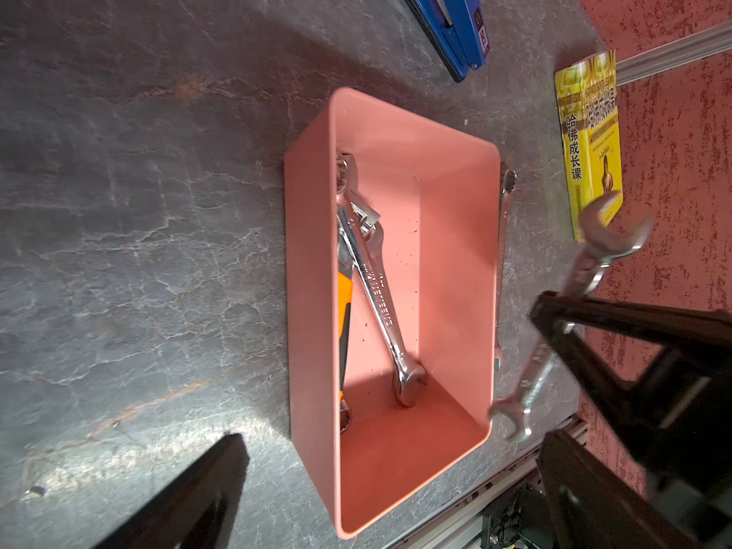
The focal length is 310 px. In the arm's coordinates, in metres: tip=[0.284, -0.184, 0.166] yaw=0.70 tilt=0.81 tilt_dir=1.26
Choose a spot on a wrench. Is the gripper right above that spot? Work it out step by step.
Wrench: at (362, 231)
Going straight down, the gripper lands at: (243, 337)
Gap right in the image ≈ 0.088 m
Gap up in the image ≈ 0.070 m
Image right, in the arm's axes = (cos(yaw), sin(yaw)) = (cos(0.70), sin(0.70)) = (0.765, 0.644)
Image up, in the arm's axes = (-sin(yaw), cos(yaw)) = (-0.644, 0.765)
Move = gap right × image right + gap up × image up = 0.088 × (0.765, 0.644) + 0.070 × (-0.644, 0.765) = (0.022, 0.110) m
Goal = tip + move = (0.284, -0.184) + (0.022, 0.110) = (0.306, -0.074) m
Distance to move = √(0.022² + 0.110²) = 0.112 m
Lined up (within 0.02 m)? 0.112 ≥ 0.02, so no
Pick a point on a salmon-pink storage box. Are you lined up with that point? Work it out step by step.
Salmon-pink storage box: at (429, 170)
Going straight down, the gripper lands at: (243, 337)
Gap right in the image ≈ 0.161 m
Gap up in the image ≈ 0.126 m
Image right, in the arm's axes = (cos(yaw), sin(yaw)) = (cos(0.70), sin(0.70)) = (0.765, 0.644)
Image up, in the arm's axes = (-sin(yaw), cos(yaw)) = (-0.644, 0.765)
Move = gap right × image right + gap up × image up = 0.161 × (0.765, 0.644) + 0.126 × (-0.644, 0.765) = (0.042, 0.200) m
Goal = tip + move = (0.284, -0.184) + (0.042, 0.200) = (0.326, 0.016) m
Distance to move = √(0.042² + 0.200²) = 0.204 m
Lined up (within 0.02 m)? 0.204 ≥ 0.02, so no
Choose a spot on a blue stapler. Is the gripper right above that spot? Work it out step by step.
Blue stapler: at (450, 19)
Going straight down, the gripper lands at: (243, 337)
Gap right in the image ≈ 0.184 m
Gap up in the image ≈ 0.260 m
Image right, in the arm's axes = (cos(yaw), sin(yaw)) = (cos(0.70), sin(0.70)) = (0.765, 0.644)
Image up, in the arm's axes = (-sin(yaw), cos(yaw)) = (-0.644, 0.765)
Move = gap right × image right + gap up × image up = 0.184 × (0.765, 0.644) + 0.260 × (-0.644, 0.765) = (-0.027, 0.317) m
Goal = tip + move = (0.284, -0.184) + (-0.027, 0.317) = (0.257, 0.133) m
Distance to move = √((-0.027)² + 0.317²) = 0.318 m
Lined up (within 0.02 m)? 0.318 ≥ 0.02, so no
